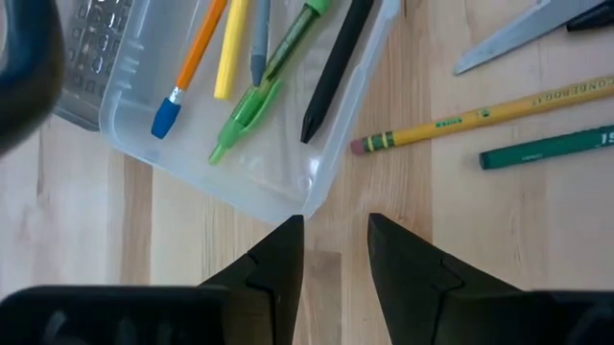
Do your fingertips sit left of the yellow pencil seen at (x=596, y=89)? Return a boolean. Answer: true
What should the robot do to move the green marker seen at (x=591, y=139) to where the black pen seen at (x=352, y=32) is? Give the distances along the camera's left/right, up/down and forward/back. [millimetres] No need to be exact. Answer: 88 mm left, 56 mm up and 33 mm forward
Judging by the photo, is the green pen seen at (x=259, y=97) more to the left or more to the right than the green marker seen at (x=591, y=139)? Answer: left
Taking the yellow pencil seen at (x=596, y=89) as the starting point, is the black pen seen at (x=352, y=32) up or down in the frame? Answer: up
Would the fingertips end up beyond the green pen seen at (x=259, y=97) if the gripper moved forward exactly 49 mm? Return a boolean. Answer: false
